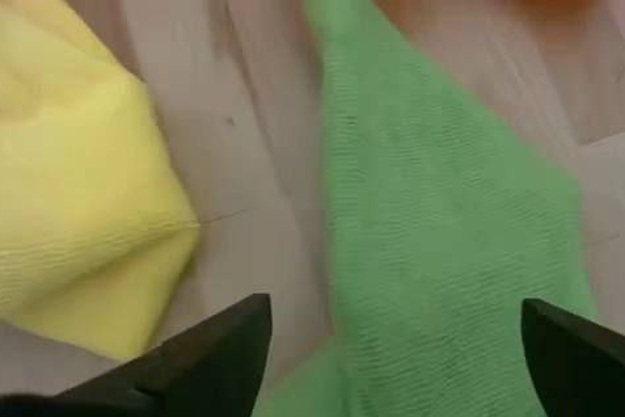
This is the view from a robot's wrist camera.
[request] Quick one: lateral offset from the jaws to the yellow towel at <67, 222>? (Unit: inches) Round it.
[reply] 4 in to the left.
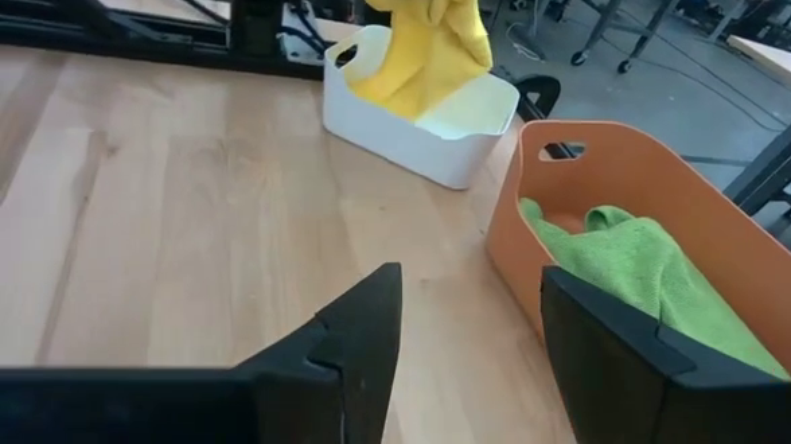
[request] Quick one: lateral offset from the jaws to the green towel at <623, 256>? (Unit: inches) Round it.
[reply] 5 in to the right.
